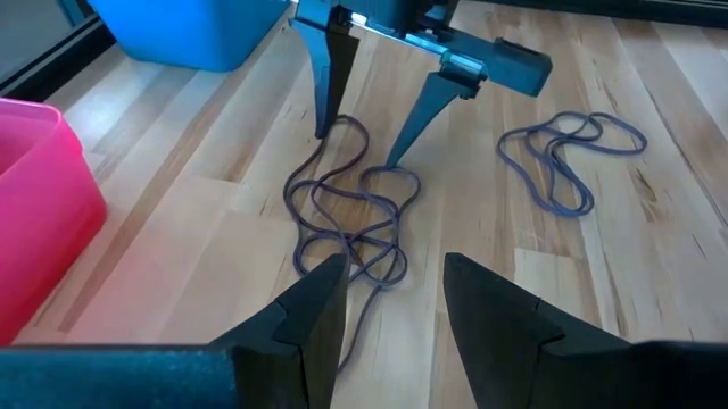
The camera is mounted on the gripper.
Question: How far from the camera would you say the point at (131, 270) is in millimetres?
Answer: 203

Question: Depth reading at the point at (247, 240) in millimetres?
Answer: 218

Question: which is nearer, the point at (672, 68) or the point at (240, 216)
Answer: point at (240, 216)

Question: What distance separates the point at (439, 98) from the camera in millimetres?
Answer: 214

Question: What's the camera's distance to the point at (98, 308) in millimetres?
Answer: 189

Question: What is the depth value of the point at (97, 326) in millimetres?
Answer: 183

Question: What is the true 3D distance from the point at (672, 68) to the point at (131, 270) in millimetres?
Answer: 488

